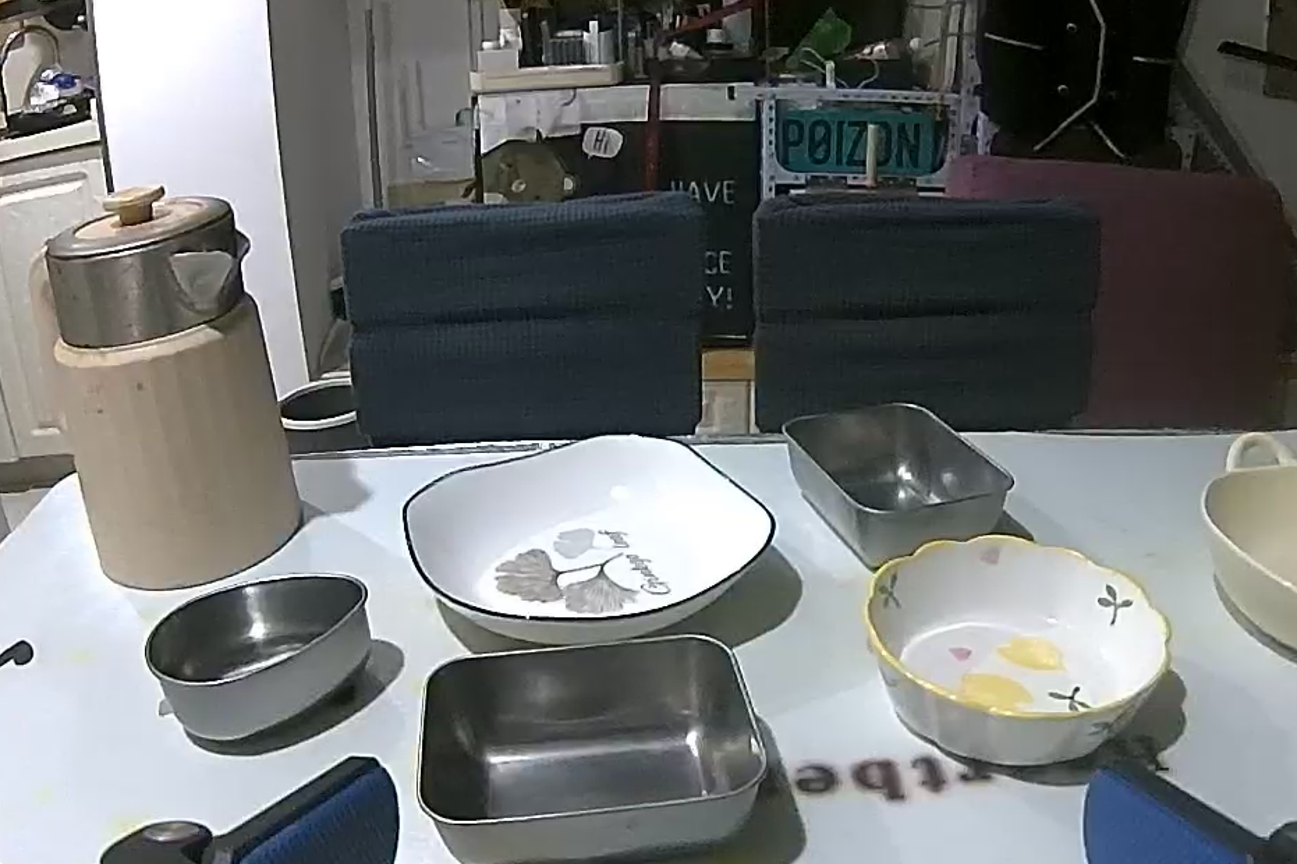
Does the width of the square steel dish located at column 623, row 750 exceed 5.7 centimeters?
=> Yes
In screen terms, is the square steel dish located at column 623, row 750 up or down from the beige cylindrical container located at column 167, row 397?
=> Down
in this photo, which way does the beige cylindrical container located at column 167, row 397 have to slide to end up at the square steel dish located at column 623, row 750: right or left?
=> Right
